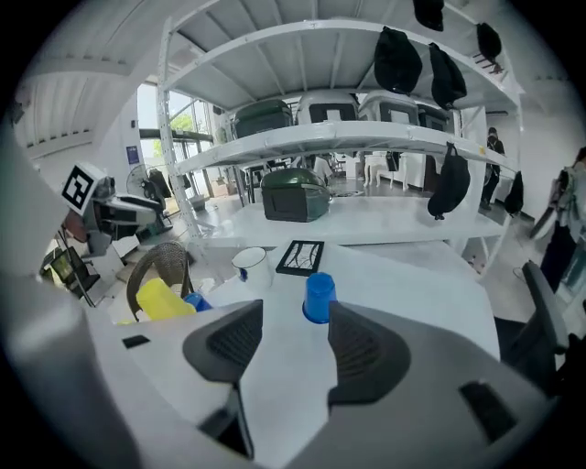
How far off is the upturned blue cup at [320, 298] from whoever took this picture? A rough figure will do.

Roughly 210 millimetres.

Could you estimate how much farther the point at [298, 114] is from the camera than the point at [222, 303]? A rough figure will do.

Around 275 millimetres, I think.

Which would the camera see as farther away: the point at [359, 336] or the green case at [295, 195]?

The green case at [295, 195] lies farther out.

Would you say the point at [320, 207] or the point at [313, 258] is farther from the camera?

The point at [320, 207] is further away.

